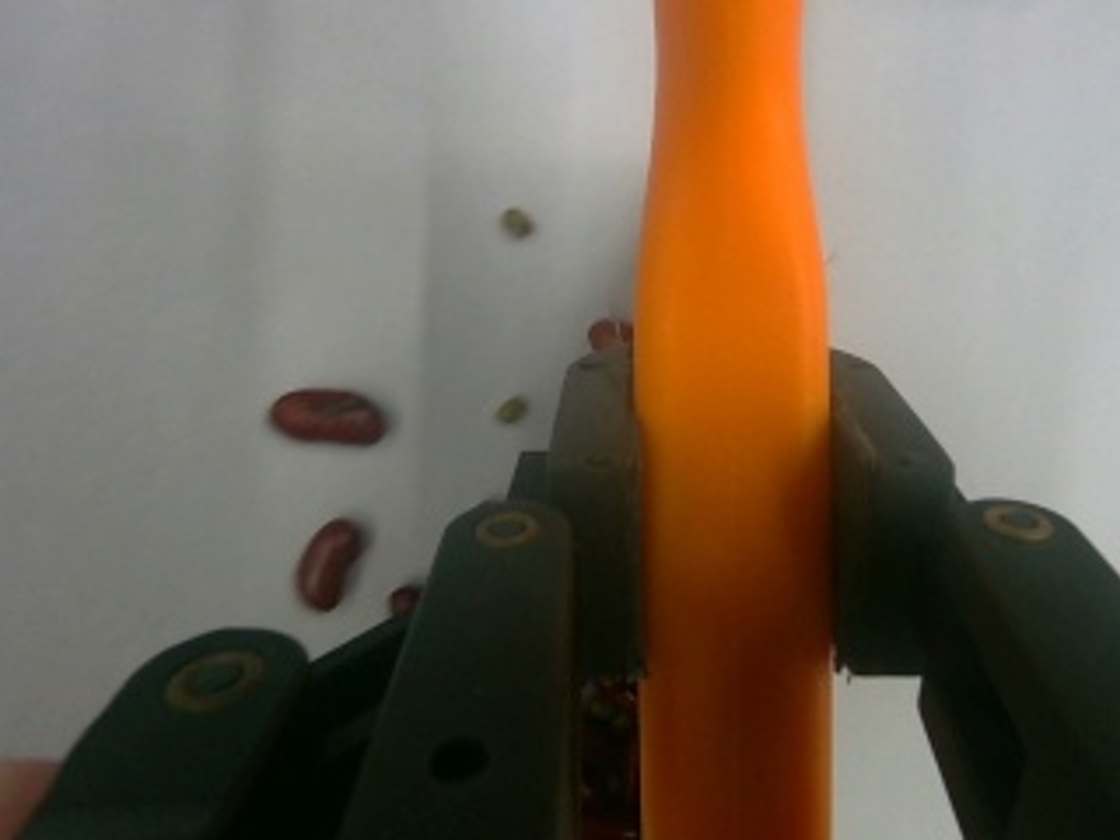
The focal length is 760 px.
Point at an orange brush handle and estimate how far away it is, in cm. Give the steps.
Location: (729, 299)
Opposite edges: (643, 421), (828, 418)
Size in pixels = √((828 - 643)² + (421 - 418)²) = 185 px
Actual size ≈ 1.7 cm
Depth = focal length · actual size / size in pixels = 760 · 1.7 / 185 = 7.0 cm
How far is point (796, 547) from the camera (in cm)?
6.9
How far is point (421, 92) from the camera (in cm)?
12.7
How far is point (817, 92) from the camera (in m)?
0.16
